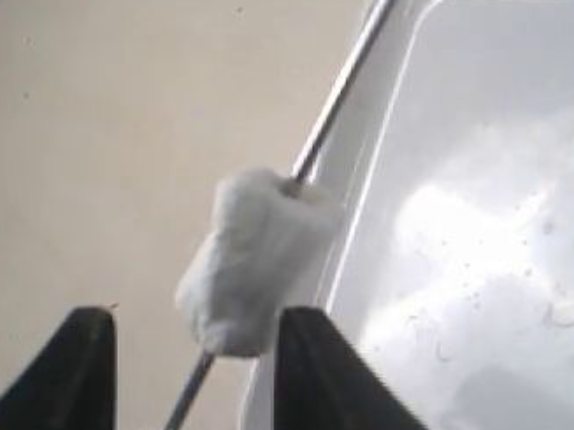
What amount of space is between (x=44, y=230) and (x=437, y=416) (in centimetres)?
32.9

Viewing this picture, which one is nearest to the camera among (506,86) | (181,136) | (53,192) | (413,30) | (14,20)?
(506,86)

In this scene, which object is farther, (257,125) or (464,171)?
(257,125)

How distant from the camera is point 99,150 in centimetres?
47.3

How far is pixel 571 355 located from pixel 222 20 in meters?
0.24

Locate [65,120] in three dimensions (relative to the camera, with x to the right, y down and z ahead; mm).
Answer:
(-138, -59, 528)

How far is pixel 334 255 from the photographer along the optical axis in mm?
285

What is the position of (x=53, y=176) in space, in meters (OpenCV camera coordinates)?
(-0.143, -0.023, 0.521)

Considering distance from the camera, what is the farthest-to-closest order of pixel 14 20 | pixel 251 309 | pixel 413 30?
pixel 14 20 → pixel 413 30 → pixel 251 309

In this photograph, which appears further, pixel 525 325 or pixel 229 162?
pixel 229 162

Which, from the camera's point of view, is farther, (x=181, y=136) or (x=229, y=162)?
(x=181, y=136)

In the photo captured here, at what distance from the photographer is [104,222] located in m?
0.44

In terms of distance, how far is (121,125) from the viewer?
45.7 cm

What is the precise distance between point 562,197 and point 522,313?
30 millimetres

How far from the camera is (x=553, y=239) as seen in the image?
0.22 meters

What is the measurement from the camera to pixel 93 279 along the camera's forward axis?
1.437 ft

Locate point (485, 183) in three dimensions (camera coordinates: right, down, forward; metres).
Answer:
(0.053, -0.009, 0.242)

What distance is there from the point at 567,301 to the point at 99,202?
29.3cm

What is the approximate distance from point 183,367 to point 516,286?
164 mm

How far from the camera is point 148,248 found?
1.303ft

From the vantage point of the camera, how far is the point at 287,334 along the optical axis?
0.11m

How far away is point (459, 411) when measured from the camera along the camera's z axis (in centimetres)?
23.3

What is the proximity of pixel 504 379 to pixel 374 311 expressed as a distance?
0.05 meters
